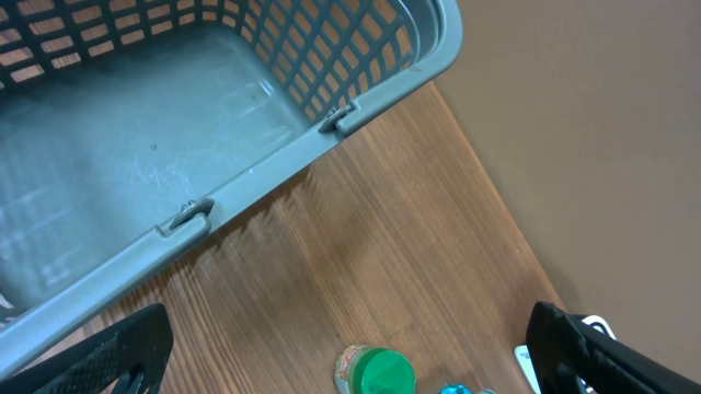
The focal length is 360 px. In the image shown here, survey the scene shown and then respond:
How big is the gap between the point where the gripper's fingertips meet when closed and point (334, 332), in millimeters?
385

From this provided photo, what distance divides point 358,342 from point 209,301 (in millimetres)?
194

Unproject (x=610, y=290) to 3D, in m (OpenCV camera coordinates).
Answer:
(0.416, 0.149, 0.564)

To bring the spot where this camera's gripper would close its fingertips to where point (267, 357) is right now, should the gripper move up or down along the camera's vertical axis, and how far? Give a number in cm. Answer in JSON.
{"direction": "down", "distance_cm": 15.4}

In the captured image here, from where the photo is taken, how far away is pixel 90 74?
39.4 centimetres

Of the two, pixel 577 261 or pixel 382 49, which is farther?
pixel 577 261

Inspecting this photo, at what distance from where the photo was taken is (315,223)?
489mm

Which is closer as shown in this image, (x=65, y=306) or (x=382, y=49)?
(x=65, y=306)

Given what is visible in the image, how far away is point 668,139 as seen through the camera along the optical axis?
1.408ft

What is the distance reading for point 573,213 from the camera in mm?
562

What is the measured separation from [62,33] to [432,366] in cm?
57.9

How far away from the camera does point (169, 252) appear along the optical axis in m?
0.155

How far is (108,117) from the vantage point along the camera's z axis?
1.289 feet

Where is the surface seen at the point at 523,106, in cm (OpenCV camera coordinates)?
(27.0, -14.4, 55.7)

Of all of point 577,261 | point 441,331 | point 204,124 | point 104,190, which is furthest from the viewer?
point 577,261

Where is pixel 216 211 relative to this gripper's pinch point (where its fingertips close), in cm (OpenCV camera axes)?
(-6.6, -2.7, 8.1)

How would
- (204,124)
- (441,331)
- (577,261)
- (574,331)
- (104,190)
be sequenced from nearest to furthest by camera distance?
(574,331), (104,190), (204,124), (441,331), (577,261)

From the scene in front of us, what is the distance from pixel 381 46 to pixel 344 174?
0.225 metres

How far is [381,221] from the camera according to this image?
53.1 centimetres

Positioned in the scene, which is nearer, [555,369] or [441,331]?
[555,369]

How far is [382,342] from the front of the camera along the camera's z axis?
0.475 metres

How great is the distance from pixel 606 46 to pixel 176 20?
1.753ft

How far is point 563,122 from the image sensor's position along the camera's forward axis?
0.519m

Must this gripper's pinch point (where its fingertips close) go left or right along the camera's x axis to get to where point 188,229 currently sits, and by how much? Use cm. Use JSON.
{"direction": "left", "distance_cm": 7.3}

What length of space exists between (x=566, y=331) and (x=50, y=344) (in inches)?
6.75

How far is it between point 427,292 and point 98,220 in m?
0.425

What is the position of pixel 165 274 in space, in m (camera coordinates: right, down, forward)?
(-0.209, 0.086, 0.399)
